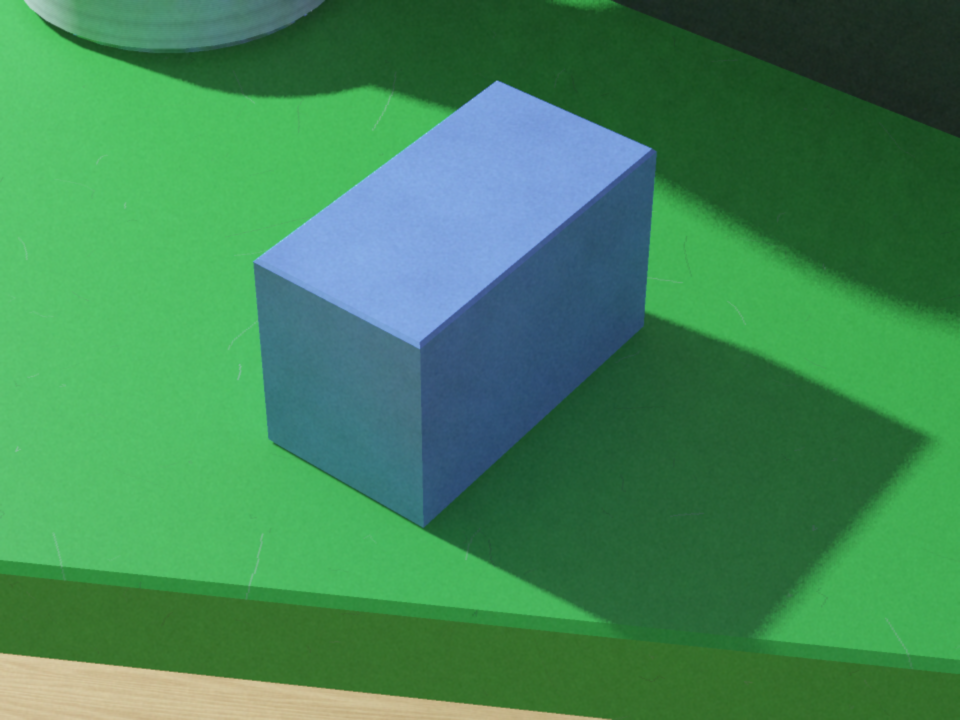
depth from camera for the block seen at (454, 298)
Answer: Around 42 cm.
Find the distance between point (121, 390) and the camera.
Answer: Around 48 cm.
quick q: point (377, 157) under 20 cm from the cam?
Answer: No.
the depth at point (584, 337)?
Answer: Around 47 cm.
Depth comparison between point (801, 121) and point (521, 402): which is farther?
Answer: Point (801, 121).
